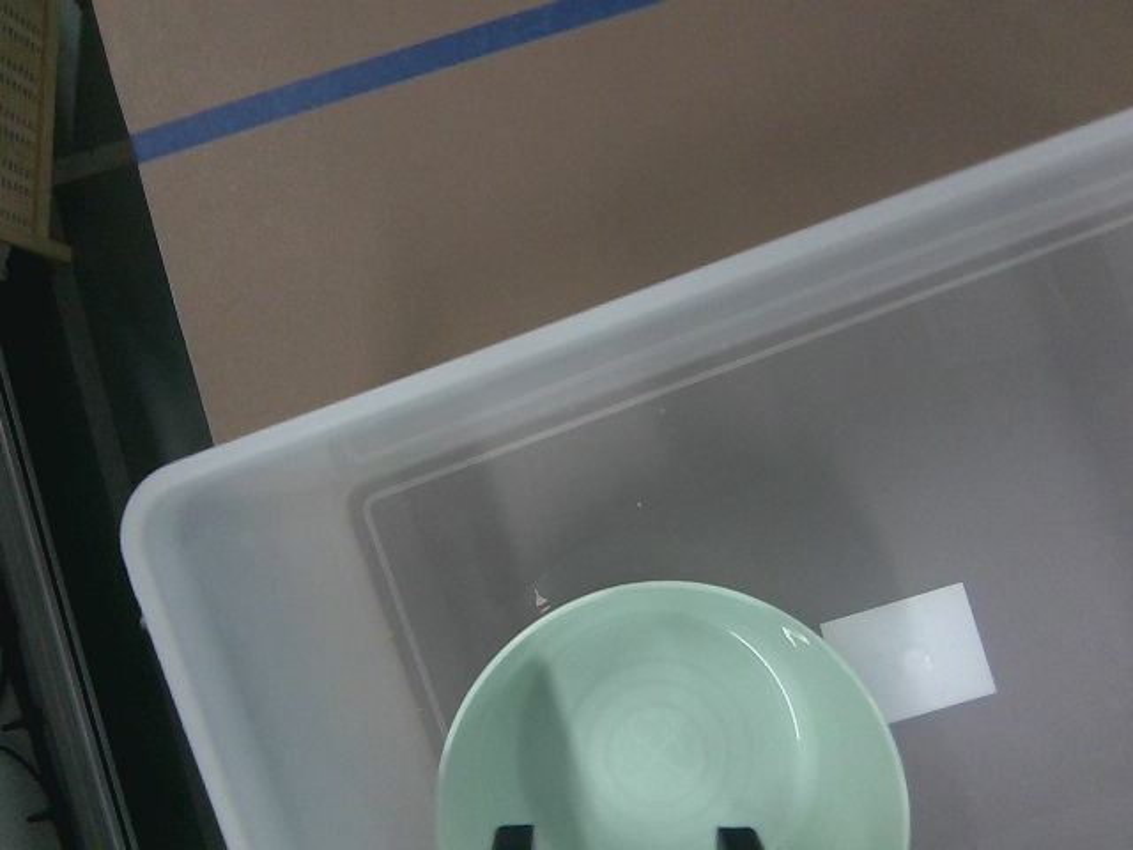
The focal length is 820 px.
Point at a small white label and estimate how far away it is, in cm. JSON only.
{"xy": [914, 650], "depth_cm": 25.2}
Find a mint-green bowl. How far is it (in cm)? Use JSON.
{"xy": [662, 712], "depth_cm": 24.9}
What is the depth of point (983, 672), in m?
0.251
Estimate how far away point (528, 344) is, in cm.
16.2
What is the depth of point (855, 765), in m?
0.222
